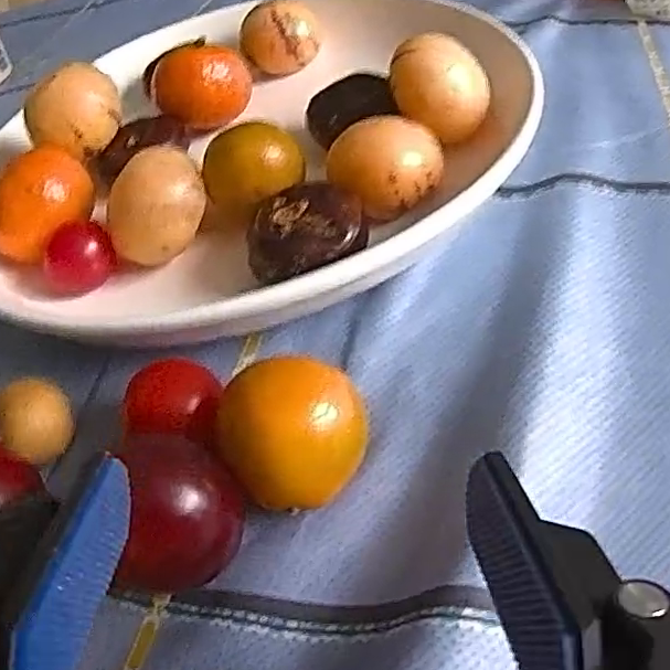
Input: Could a parallel gripper set to 80 millimeters close around the orange @ x=294, y=429?
A) Yes
B) No
Output: A) Yes
Input: Report the depth value at the orange @ x=294, y=429.
A) 156 millimeters
B) 269 millimeters
Output: A) 156 millimeters
